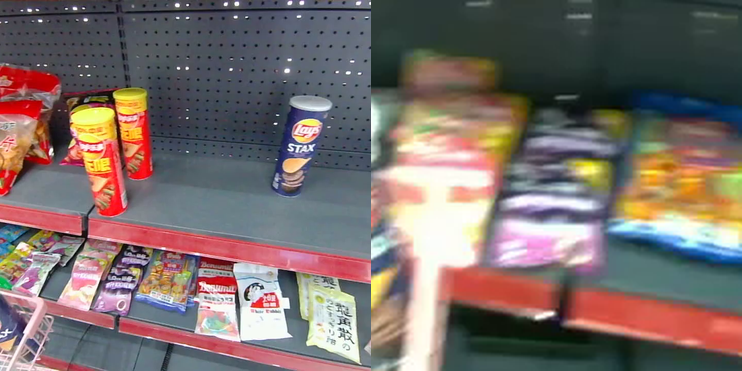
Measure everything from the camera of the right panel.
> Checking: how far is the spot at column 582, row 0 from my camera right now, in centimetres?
The spot at column 582, row 0 sits about 77.2 cm away.
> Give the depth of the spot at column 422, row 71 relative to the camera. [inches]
The depth is 33.5 in.
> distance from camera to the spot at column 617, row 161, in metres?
The spot at column 617, row 161 sits about 0.781 m away.
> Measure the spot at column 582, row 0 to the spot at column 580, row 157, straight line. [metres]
Looks like 0.182 m.
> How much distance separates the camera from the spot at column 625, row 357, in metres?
Around 1.043 m.
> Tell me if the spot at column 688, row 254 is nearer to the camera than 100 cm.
yes
